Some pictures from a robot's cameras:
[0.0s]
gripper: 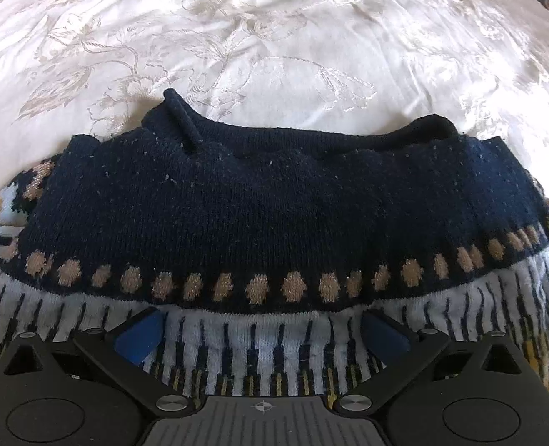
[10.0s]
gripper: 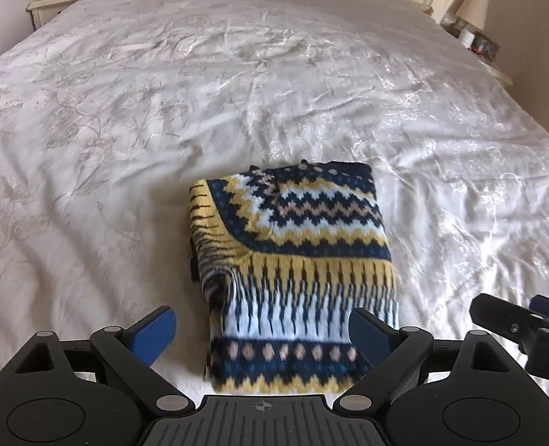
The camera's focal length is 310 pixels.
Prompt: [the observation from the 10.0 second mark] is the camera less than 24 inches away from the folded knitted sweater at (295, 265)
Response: Yep.

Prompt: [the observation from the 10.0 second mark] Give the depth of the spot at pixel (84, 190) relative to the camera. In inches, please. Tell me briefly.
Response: 11.8 inches.

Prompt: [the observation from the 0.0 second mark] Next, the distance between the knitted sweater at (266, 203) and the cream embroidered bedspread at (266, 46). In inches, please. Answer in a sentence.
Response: They're about 5.4 inches apart.

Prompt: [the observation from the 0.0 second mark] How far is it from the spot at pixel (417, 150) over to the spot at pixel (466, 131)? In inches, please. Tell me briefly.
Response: approx 2.6 inches

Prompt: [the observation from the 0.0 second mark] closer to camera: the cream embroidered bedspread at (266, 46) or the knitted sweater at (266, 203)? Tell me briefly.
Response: The knitted sweater, by the look of it.

